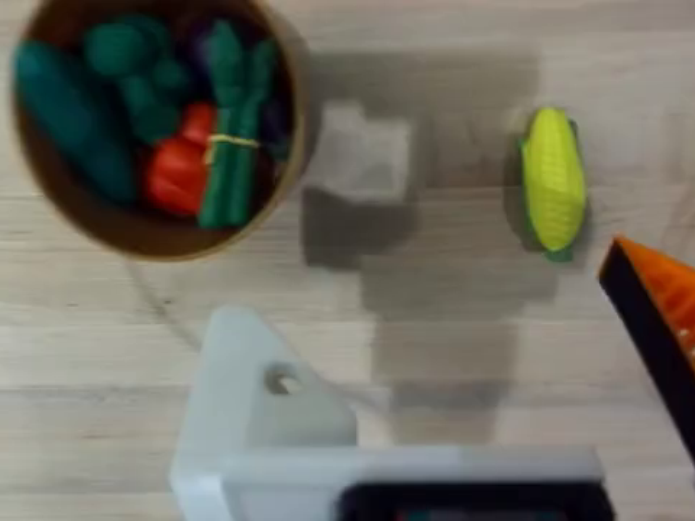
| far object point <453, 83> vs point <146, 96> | point <453, 83> |
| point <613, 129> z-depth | 343mm |
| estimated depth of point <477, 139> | 348mm |
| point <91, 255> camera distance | 365mm |
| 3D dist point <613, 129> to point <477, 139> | 88mm |
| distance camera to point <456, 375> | 356mm |
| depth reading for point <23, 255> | 368mm |
